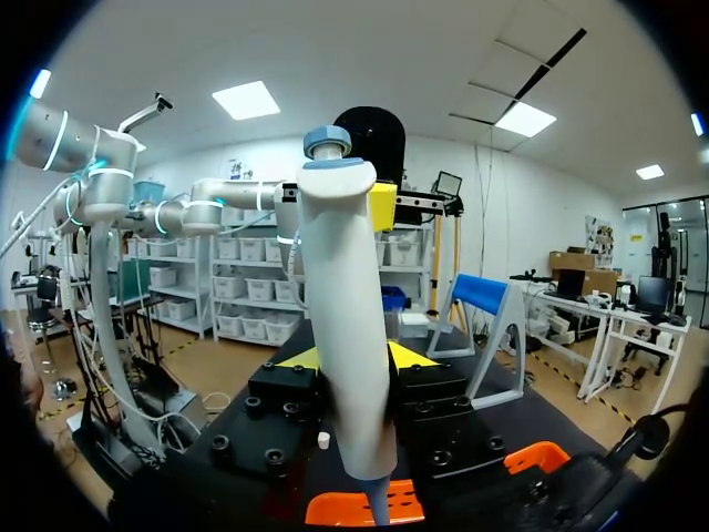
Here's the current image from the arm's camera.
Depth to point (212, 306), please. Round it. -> 2.2m
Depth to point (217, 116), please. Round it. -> 2.0m
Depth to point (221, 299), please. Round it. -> 2.2m
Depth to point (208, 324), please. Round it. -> 2.4m
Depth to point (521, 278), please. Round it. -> 2.1m
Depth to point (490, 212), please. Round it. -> 2.7m
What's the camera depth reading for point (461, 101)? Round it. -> 1.8m
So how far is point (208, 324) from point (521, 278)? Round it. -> 3.7m
